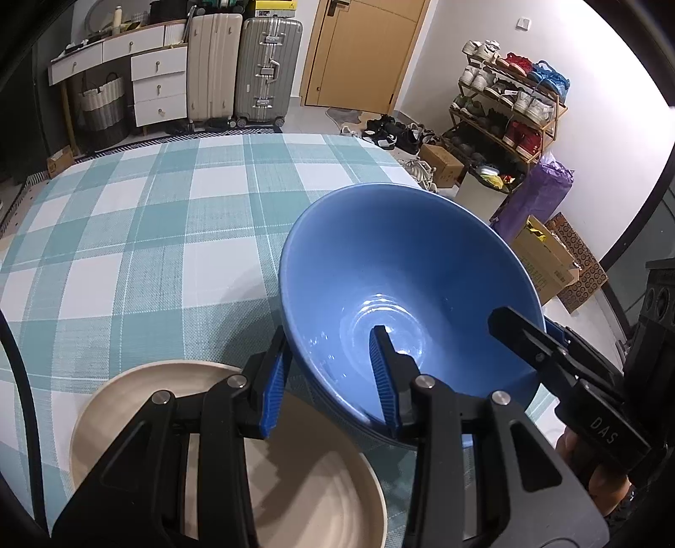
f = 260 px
how far away is the spot at (150, 245) from the camera in this shot
(A) 8.7 centimeters
(B) 25.4 centimeters
(C) 14.9 centimeters
(D) 5.1 centimeters
(B) 25.4 centimeters
How far from the camera would you say the spot at (272, 476) is?
(A) 13.7 centimeters
(B) 8.7 centimeters
(A) 13.7 centimeters
Could you work out the distance between the spot at (331, 214) and the spot at (441, 80)?
(A) 57.7 centimeters
(B) 164.8 centimeters
(C) 278.6 centimeters
(D) 97.5 centimeters
(C) 278.6 centimeters
Estimate the camera's range to the spot at (257, 267).
(A) 27.2 centimeters
(B) 14.4 centimeters
(A) 27.2 centimeters
In terms of distance from the camera, by what margin does the spot at (441, 80) exceed the spot at (235, 129)?
(A) 6.8 centimeters
(B) 11.5 centimeters
(C) 33.2 centimeters
(D) 19.6 centimeters
(C) 33.2 centimeters
What's the distance to the spot at (204, 345) from the camera position?
(A) 20.5 centimeters
(B) 12.2 centimeters
(A) 20.5 centimeters
From the spot at (235, 129), how far is the spot at (150, 245)?
(A) 1112.1 centimeters
(B) 597.7 centimeters
(C) 321.2 centimeters
(D) 172.6 centimeters
(D) 172.6 centimeters
In this picture, how far from the camera is the spot at (331, 214)?
(A) 9.6 centimeters
(B) 16.6 centimeters
(B) 16.6 centimeters
